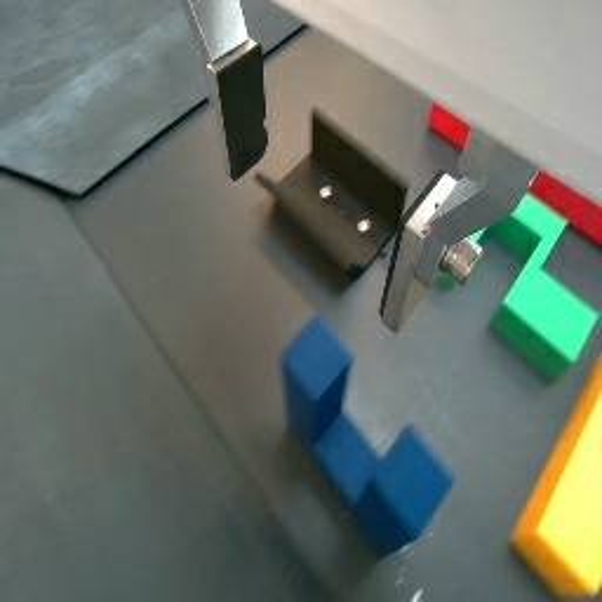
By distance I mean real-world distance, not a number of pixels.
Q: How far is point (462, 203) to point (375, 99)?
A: About 40.1 cm
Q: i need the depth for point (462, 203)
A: About 9.7 cm
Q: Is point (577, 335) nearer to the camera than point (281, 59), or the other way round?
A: Point (577, 335)
